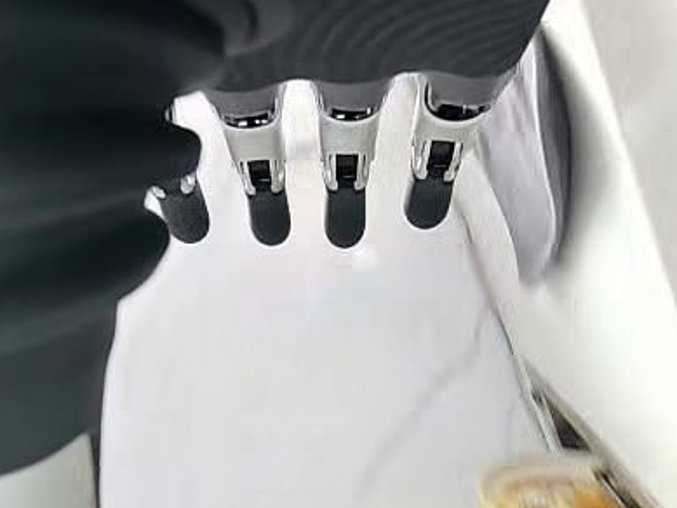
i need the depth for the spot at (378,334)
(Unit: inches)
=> 32.4 inches
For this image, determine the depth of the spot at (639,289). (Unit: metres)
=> 0.258 metres
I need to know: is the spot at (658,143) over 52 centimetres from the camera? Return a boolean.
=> false
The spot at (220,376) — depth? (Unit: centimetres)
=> 85.7 centimetres
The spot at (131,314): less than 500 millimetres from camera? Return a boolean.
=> false
